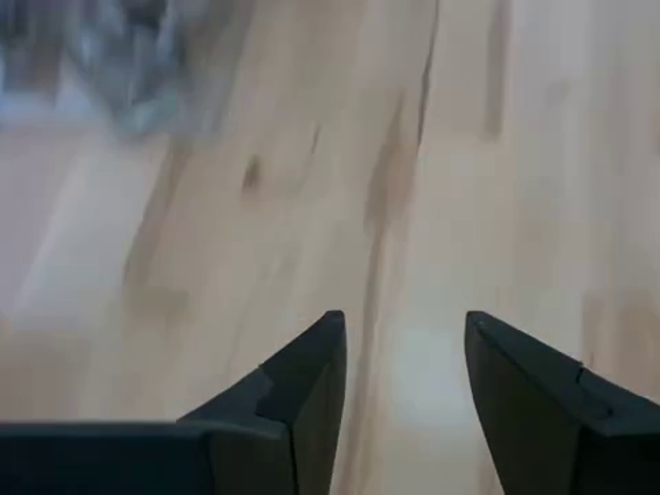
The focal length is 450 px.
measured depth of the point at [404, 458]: 18 centimetres
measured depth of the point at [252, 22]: 27 centimetres
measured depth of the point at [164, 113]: 24 centimetres
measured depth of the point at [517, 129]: 24 centimetres
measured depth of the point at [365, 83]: 25 centimetres
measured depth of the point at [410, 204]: 23 centimetres
